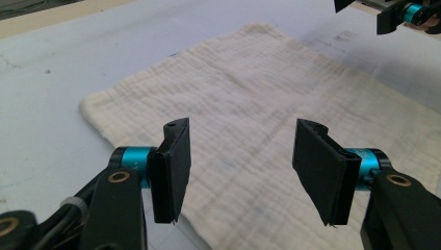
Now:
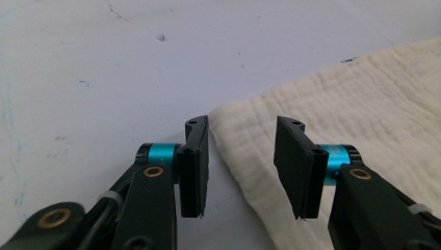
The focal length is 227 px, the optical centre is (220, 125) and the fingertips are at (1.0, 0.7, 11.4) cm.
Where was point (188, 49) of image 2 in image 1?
[67, 74]
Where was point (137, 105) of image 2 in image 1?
[35, 111]
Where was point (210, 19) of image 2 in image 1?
[82, 52]
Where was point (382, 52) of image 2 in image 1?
[195, 45]
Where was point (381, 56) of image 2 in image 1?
[194, 47]
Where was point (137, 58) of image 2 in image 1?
[32, 87]
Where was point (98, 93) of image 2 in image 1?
[6, 111]
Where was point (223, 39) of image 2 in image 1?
[91, 62]
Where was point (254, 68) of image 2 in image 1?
[112, 74]
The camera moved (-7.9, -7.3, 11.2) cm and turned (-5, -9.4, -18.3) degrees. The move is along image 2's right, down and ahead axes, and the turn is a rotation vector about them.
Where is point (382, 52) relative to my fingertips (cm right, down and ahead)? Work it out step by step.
Match in image 1: (195, 45)
Lens distortion: small
Without the rotation = (195, 45) rotated by (5, 9.4, 18.3) degrees = (262, 24)
Disparity in x = 262 - 382 = -120 px
Pixels from centre = 262 - 220 = 42 px
Depth = (focal length * move right - pixels from centre * move ahead) / disparity = (227 * (-7.9) - 42 * 11.2) / (-120) = (-1793.3 - 470.4) / (-120) = -2263.7 / (-120) = 18.9 cm
Right of the camera ≈ 13.7 cm
Down from the camera ≈ -6.1 cm
From the fingertips = (right, down, depth) - fingertips = (13.7, -6.1, 18.9) - (1.0, 0.7, 11.4) = (12.7, -6.8, 7.5) cm
Between the fingers? no
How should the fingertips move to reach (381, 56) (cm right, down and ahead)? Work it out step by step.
Match in image 1: (194, 47)
Lens distortion: small
Without the rotation = (194, 47) rotated by (5, 9.4, 18.3) degrees = (261, 26)
Disparity in x = 261 - 381 = -120 px
Pixels from centre = 261 - 220 = 41 px
Depth = (focal length * move right - pixels from centre * move ahead) / disparity = (227 * (-7.9) - 41 * 11.2) / (-120) = (-1793.3 - 459.2) / (-120) = -2252.5 / (-120) = 18.8 cm
Right of the camera ≈ 13.5 cm
Down from the camera ≈ -5.7 cm
From the fingertips = (right, down, depth) - fingertips = (13.5, -5.7, 18.8) - (1.0, 0.7, 11.4) = (12.5, -6.4, 7.4) cm
Between the fingers? no
